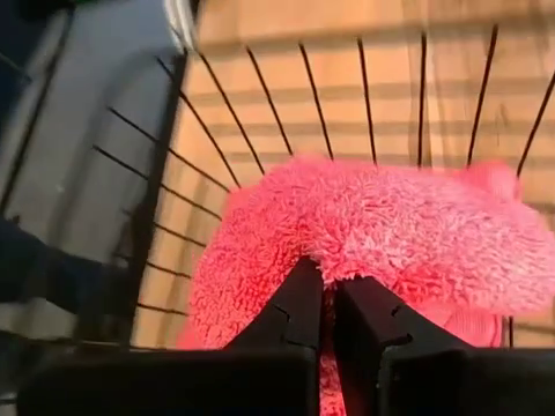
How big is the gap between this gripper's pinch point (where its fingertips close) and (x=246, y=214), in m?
0.032

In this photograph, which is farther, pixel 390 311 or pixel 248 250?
pixel 248 250

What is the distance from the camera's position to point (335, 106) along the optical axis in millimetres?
321

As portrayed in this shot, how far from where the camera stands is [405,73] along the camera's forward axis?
31.0 cm

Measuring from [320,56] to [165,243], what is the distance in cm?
22.2

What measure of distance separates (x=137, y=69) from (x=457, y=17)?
341 mm

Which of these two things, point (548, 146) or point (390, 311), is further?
point (548, 146)

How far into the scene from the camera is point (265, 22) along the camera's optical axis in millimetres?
393

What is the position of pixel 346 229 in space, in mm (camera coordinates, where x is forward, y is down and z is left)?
(100, 6, -19)

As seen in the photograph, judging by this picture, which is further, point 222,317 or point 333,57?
point 333,57

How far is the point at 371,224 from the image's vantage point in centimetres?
10.2

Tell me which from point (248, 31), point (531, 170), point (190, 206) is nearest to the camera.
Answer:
point (531, 170)

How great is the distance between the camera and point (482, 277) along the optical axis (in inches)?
3.97

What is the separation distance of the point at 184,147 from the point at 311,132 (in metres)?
0.126

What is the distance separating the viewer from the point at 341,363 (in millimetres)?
87

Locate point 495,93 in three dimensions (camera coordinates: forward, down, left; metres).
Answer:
(0.276, -0.088, -0.166)

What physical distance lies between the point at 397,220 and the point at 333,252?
0.075 feet

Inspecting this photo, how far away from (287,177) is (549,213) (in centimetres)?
20.7

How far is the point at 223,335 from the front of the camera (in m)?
0.109

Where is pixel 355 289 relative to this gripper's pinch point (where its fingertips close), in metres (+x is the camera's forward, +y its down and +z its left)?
(-0.028, -0.001, -0.002)

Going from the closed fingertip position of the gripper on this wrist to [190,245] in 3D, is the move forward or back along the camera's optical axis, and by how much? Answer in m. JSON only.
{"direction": "forward", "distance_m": 0.210}

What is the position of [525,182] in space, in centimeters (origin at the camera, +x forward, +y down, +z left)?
(24.5, -1.8, -16.9)

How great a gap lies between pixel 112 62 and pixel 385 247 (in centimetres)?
46.7

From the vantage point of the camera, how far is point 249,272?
11.1 cm

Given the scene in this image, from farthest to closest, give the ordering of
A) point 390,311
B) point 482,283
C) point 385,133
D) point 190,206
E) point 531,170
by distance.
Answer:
point 190,206 > point 385,133 > point 531,170 > point 482,283 > point 390,311

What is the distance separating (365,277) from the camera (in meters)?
0.088

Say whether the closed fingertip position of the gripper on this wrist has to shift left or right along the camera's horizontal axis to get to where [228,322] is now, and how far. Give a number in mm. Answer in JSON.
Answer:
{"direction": "left", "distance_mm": 30}
